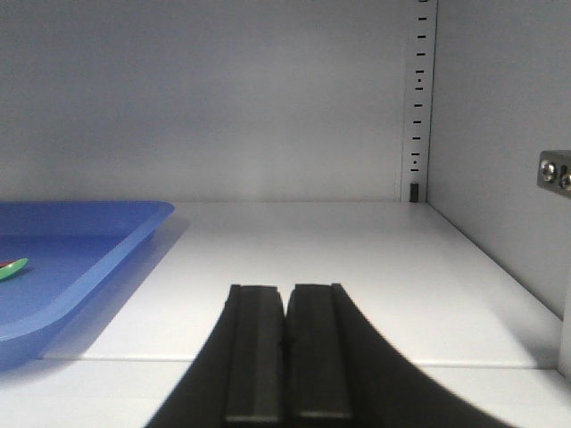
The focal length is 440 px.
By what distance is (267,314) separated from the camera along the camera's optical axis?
0.104 metres

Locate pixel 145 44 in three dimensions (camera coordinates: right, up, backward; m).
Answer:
(-0.167, 0.187, -0.534)

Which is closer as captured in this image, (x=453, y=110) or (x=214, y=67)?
(x=453, y=110)

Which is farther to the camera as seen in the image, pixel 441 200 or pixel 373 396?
pixel 441 200

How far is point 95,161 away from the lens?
1.872 feet

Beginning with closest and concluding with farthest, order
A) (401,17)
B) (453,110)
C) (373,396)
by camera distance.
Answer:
(373,396), (453,110), (401,17)

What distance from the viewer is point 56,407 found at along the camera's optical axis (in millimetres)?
184

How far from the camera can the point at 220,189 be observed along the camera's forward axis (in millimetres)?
570

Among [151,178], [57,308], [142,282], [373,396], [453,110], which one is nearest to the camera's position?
[373,396]

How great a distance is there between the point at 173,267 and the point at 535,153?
10.54 inches

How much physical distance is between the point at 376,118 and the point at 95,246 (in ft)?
1.147

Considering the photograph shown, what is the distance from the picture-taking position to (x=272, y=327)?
0.098m

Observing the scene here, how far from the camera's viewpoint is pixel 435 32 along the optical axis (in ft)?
1.695

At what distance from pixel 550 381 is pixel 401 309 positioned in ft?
0.281

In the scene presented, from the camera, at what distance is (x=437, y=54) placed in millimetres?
514

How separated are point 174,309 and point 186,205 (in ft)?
0.834

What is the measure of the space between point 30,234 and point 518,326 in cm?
40.2

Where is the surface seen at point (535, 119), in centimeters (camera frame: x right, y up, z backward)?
(17.0, 5.4, -30.2)

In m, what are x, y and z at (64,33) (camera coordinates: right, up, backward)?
(-0.265, 0.200, -0.535)

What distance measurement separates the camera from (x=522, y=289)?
0.939 ft

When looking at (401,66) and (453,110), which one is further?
(401,66)

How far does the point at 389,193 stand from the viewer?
21.98 inches

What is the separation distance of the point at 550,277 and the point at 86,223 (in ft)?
1.263
